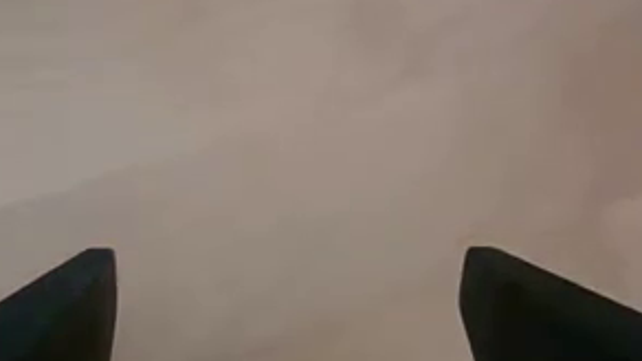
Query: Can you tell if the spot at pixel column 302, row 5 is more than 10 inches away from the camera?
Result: No
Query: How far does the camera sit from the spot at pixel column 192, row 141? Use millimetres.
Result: Maybe 164 millimetres.
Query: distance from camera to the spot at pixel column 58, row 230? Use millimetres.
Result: Maybe 148 millimetres.
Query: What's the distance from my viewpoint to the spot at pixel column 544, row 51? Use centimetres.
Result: 20.8 centimetres from the camera.
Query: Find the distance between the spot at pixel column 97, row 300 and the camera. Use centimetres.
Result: Approximately 9.4 centimetres.
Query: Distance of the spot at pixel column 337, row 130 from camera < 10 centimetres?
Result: No
